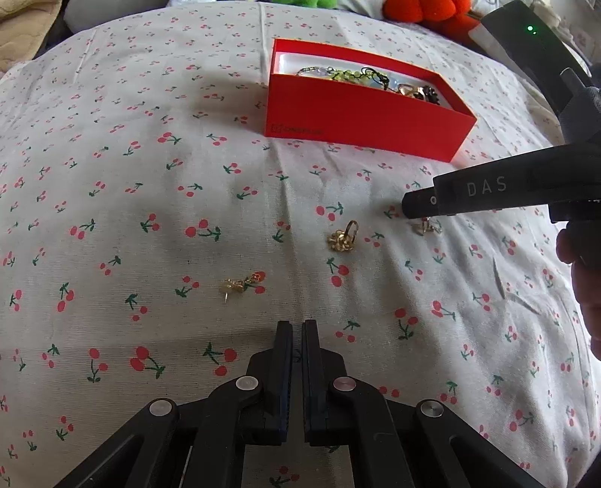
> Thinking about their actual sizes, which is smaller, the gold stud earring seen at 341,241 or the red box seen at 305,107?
gold stud earring
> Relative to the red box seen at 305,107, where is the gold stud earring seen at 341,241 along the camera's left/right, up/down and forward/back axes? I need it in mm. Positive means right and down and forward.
20, 102, -28
